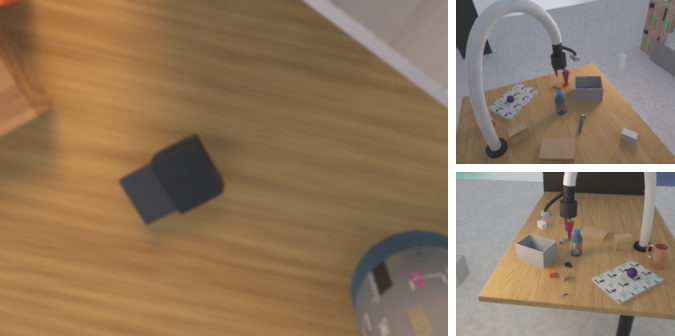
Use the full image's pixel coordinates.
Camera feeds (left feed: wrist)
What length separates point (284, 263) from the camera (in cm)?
25.7

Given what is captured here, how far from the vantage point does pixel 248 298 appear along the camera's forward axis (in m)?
0.264

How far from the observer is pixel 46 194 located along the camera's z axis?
0.253 meters

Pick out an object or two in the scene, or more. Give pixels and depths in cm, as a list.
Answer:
- plug (173, 181): 23.4 cm

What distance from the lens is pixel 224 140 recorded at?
0.241 metres

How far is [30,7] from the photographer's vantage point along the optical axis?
229 millimetres
